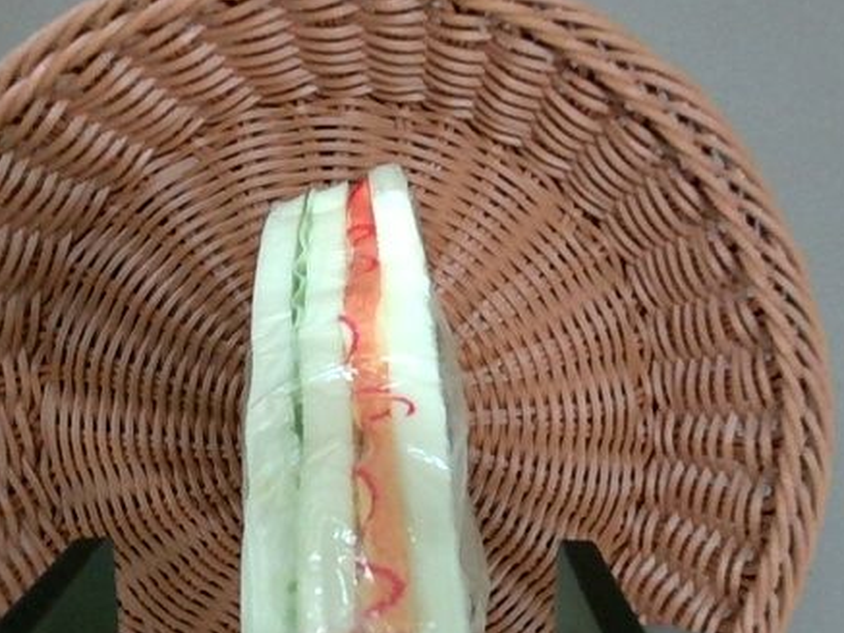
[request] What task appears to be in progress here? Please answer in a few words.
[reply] Picking up or placing a wrapped sandwich
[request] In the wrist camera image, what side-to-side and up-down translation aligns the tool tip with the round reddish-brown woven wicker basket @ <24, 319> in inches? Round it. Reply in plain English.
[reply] 5 inches left and 1 inch up to line up with the round reddish-brown woven wicker basket @ <24, 319>.
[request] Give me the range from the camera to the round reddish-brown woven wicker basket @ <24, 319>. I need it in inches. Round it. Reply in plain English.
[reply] I'd estimate 10 inches.
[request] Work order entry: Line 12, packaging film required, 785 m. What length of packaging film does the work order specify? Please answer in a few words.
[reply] 785 m
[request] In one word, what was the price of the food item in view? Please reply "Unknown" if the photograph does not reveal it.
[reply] Unknown
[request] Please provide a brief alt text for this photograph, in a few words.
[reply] Wrapped sandwich in a wicker basket
